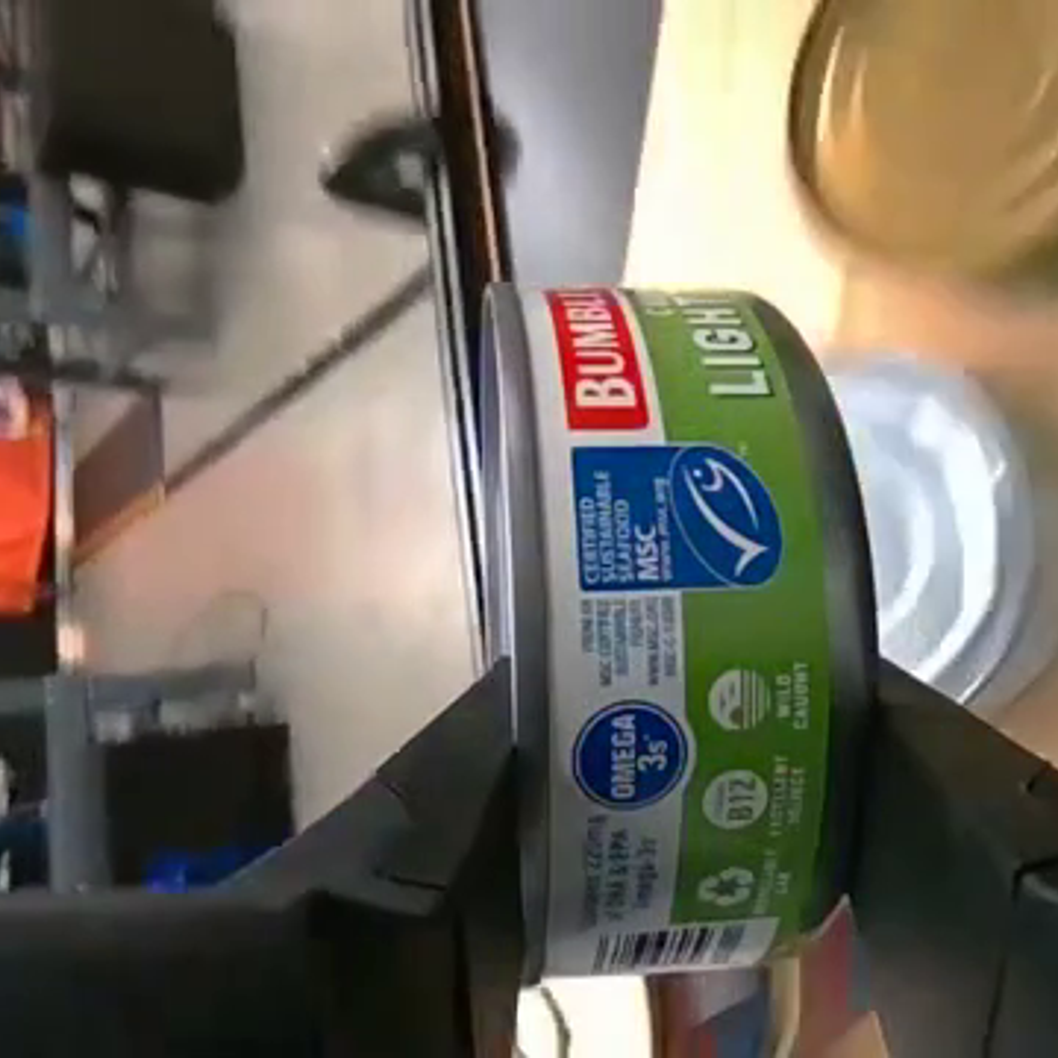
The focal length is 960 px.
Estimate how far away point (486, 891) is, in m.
0.07
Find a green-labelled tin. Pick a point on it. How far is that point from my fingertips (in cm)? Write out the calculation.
Where the fingertips would meet: at (683, 704), depth: about 11.0 cm
Green-labelled tin: at (677, 618), depth: about 8.5 cm
Ahead = object depth - fingertip depth = 8.5 - 11.0 = -2.5 cm
Right of the fingertips: about -0.3 cm
Down from the fingertips: about -1.2 cm
Total distance = sqrt(ahead^2 + right^2 + down^2) = sqrt((-2.5)^2 + (-0.3)^2 + (-1.2)^2) = 2.8 cm
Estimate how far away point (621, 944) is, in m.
0.09
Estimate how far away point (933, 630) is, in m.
0.21
